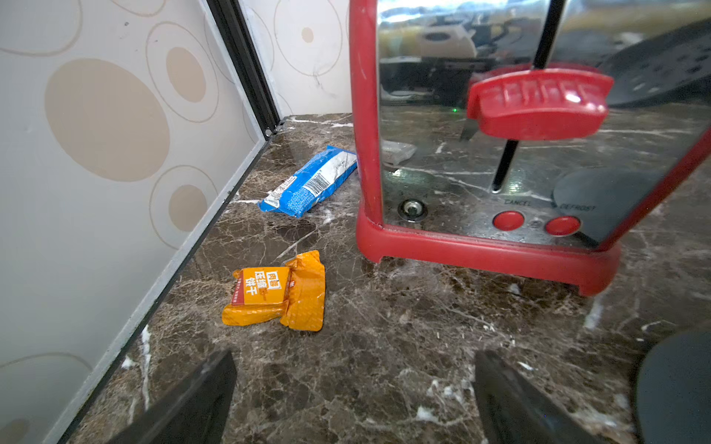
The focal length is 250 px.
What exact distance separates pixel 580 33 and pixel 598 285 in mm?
142

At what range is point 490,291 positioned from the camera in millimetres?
187

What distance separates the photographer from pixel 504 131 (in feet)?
0.316

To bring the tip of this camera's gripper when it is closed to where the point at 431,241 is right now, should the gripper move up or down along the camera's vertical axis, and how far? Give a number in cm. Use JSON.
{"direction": "up", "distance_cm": 3.7}

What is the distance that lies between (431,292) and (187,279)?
222mm

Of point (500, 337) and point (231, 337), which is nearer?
point (500, 337)

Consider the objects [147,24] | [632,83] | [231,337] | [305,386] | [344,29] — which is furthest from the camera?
[344,29]

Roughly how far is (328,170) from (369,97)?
0.161m

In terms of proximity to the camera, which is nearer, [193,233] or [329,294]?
[329,294]

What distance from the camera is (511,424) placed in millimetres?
75

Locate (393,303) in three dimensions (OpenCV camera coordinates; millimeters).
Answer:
(31, 59, 192)

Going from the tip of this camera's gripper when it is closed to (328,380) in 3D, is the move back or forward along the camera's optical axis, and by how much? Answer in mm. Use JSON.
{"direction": "forward", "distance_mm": 70}

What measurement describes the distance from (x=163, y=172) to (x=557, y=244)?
1.250 ft

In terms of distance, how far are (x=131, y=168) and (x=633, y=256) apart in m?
0.456

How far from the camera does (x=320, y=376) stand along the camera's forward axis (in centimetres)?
16.7

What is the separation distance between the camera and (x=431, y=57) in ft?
0.348

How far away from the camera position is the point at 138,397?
17.5 cm

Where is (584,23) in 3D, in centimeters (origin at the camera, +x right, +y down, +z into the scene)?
(8.3, -6.7, 8.9)

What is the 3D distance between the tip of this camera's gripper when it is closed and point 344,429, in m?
0.084

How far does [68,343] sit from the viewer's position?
216mm

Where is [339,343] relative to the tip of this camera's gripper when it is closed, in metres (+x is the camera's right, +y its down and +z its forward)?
(-0.010, 0.032, 0.083)

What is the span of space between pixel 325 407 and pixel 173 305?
0.159 meters

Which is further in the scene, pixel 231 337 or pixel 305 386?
pixel 231 337

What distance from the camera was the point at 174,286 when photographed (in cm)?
23.2

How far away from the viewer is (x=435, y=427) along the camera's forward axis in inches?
5.59

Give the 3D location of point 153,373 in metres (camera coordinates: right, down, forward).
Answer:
(-0.148, 0.106, 0.184)

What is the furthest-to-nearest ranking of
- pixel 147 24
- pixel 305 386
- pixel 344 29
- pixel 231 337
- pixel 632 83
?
pixel 344 29, pixel 147 24, pixel 231 337, pixel 305 386, pixel 632 83
